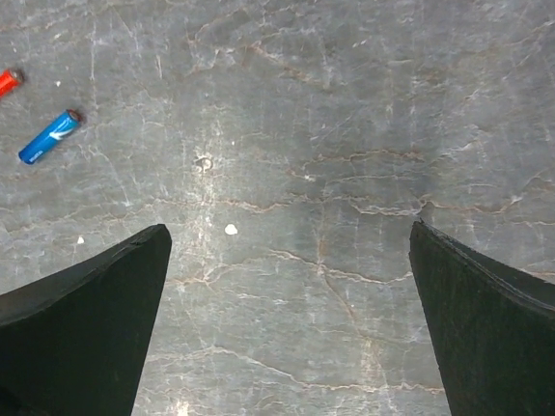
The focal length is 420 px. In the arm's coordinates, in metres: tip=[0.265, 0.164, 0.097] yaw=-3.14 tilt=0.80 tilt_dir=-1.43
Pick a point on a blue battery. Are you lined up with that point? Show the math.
Blue battery: pixel (64, 125)
Spot straight below the gripper: (311, 201)
Error right in the picture ≈ -0.143 m
Error up in the picture ≈ 0.044 m
Picture right, in the arm's axes = (cos(yaw), sin(yaw)) = (cos(-3.14), sin(-3.14)) = (-1.000, -0.002)
Picture up, in the arm's axes = (-sin(yaw), cos(yaw)) = (0.002, -1.000)
Move = error right × picture right + error up × picture up = -0.143 × (-1.000, -0.002) + 0.044 × (0.002, -1.000) = (0.143, -0.044) m
Target = tip + move = (0.265, 0.164) + (0.143, -0.044) = (0.408, 0.120) m
Distance to move = √(0.143² + (-0.044)²) = 0.150 m
Lined up (within 0.02 m)? 0.150 ≥ 0.02, so no
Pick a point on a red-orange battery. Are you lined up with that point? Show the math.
Red-orange battery: pixel (2, 85)
Spot straight below the gripper: (311, 201)
Error right in the picture ≈ -0.182 m
Error up in the picture ≈ 0.068 m
Picture right, in the arm's axes = (cos(yaw), sin(yaw)) = (cos(-3.14), sin(-3.14)) = (-1.000, -0.002)
Picture up, in the arm's axes = (-sin(yaw), cos(yaw)) = (0.002, -1.000)
Move = error right × picture right + error up × picture up = -0.182 × (-1.000, -0.002) + 0.068 × (0.002, -1.000) = (0.182, -0.068) m
Target = tip + move = (0.265, 0.164) + (0.182, -0.068) = (0.447, 0.096) m
Distance to move = √(0.182² + (-0.068)²) = 0.194 m
Lined up (within 0.02 m)? 0.194 ≥ 0.02, so no
